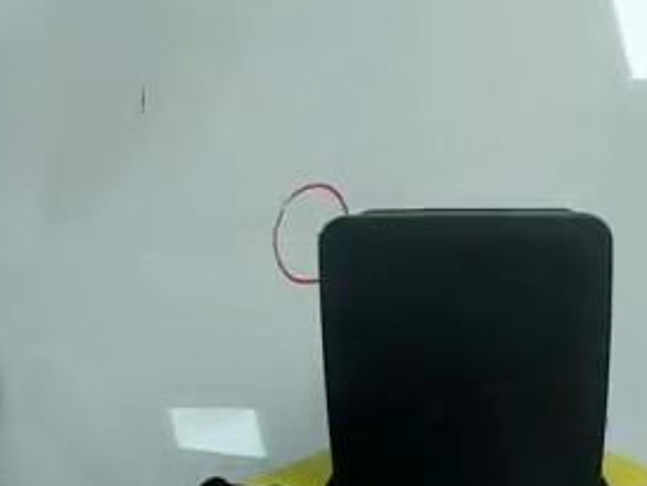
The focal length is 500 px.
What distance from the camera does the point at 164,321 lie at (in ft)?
0.74

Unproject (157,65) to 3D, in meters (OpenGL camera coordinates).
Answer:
(-0.087, 0.087, -0.231)

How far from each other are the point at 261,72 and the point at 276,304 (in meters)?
0.10

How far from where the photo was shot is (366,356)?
8.0 centimetres

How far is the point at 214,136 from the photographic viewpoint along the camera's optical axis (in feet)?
0.71

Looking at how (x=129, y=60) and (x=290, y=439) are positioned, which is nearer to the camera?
(x=290, y=439)

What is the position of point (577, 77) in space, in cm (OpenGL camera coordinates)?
(9.0, 6.4, -16.0)

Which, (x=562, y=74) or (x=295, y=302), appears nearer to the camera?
(x=562, y=74)

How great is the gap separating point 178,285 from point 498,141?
0.15 metres

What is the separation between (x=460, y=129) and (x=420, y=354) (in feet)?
0.40

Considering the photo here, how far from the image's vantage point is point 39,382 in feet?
0.88

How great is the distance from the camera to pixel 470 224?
0.07 metres

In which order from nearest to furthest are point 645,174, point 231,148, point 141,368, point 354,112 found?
point 645,174 < point 354,112 < point 231,148 < point 141,368

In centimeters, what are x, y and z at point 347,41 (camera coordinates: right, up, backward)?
(0.6, 8.2, -19.4)

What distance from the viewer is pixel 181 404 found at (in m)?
0.22

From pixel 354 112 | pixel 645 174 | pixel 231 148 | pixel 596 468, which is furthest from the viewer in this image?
pixel 231 148

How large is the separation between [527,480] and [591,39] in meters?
0.16

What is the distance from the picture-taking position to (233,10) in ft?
0.71

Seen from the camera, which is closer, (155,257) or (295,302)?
(295,302)

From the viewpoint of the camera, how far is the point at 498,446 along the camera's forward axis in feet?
0.24

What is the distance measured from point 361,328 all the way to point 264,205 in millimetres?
133

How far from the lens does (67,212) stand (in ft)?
0.83

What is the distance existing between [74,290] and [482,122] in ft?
0.73
